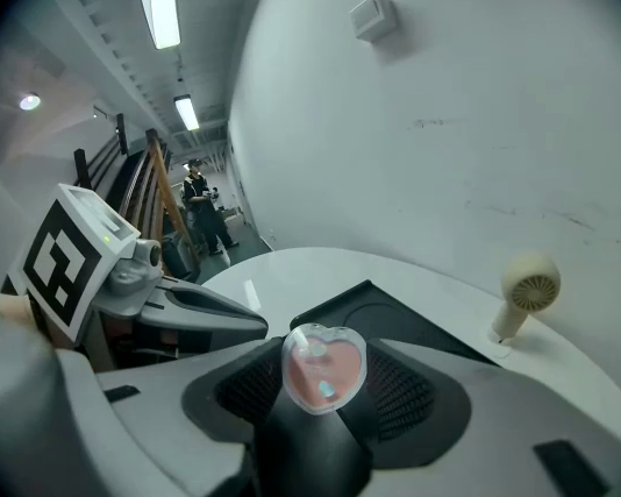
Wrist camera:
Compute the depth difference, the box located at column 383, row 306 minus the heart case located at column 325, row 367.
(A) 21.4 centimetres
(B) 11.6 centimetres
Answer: (B) 11.6 centimetres
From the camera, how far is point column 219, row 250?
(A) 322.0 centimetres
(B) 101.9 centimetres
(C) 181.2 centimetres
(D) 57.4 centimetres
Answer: (A) 322.0 centimetres
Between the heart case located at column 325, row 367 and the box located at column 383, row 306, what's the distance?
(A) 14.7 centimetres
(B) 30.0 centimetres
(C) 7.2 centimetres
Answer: (A) 14.7 centimetres
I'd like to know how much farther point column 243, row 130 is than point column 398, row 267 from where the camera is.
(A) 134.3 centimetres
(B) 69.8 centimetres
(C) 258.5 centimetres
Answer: (A) 134.3 centimetres
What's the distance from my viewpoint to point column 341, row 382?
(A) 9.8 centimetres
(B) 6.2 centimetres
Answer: (A) 9.8 centimetres
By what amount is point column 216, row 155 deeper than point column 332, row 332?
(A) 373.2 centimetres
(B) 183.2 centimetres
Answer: (A) 373.2 centimetres
